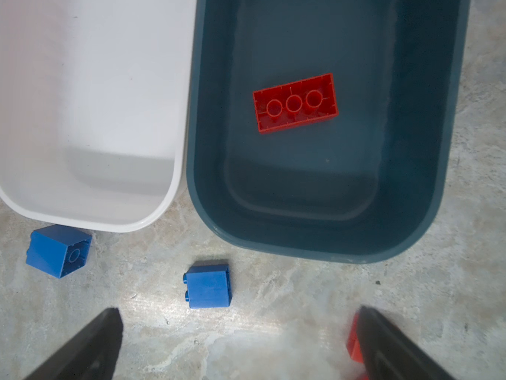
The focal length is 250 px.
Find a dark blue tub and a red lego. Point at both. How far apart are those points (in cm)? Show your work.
Dark blue tub: at (326, 190), depth ≈ 22.2 cm
Red lego: at (296, 103), depth ≈ 20.7 cm
Offset in the image plane ≈ 7.4 cm
Depth offset = 22.2 − 20.7 = 1.5 cm
Straight-line distance = √(offset in the image plane² + depth offset²) = √(7.4² + 1.5²) = 7.6 cm
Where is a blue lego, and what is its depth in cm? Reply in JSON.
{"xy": [58, 249], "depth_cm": 23.1}
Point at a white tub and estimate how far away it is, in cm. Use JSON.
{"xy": [91, 19], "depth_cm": 24.7}
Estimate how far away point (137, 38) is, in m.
0.241
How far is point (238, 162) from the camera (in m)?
0.231
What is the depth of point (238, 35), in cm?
22.5
